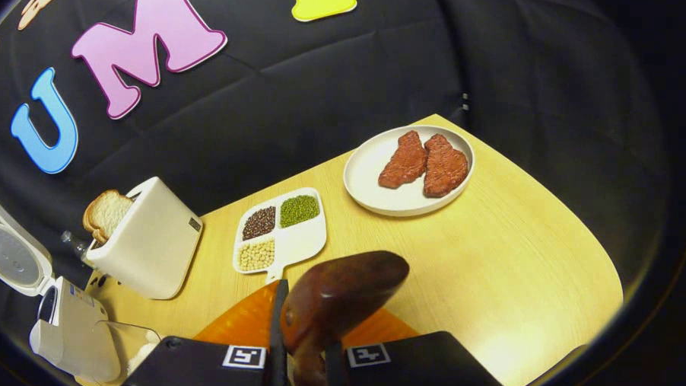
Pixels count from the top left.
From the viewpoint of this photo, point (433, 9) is 456 mm away.
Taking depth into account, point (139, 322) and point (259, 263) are 325 mm apart.
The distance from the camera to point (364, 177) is 399 mm.
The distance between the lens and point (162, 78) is 370 mm.
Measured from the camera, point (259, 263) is 329 mm away.
